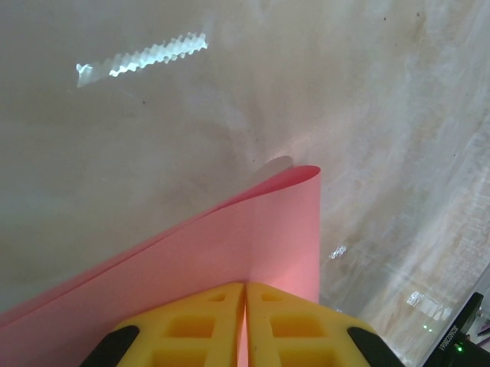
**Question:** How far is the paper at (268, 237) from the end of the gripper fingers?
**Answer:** 2.1 centimeters.

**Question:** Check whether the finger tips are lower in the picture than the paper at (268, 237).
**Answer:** Yes.

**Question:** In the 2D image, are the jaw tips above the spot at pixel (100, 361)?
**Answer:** Yes.

